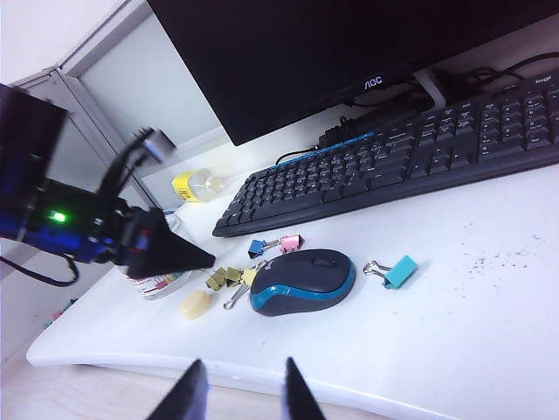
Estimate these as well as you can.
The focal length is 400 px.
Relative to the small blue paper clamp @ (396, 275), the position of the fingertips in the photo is lower.
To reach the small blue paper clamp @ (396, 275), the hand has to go right.
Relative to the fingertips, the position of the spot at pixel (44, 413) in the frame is lower.
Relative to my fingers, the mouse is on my right.
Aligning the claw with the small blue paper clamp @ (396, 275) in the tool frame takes 8.9 cm to the right and 11.4 cm down.
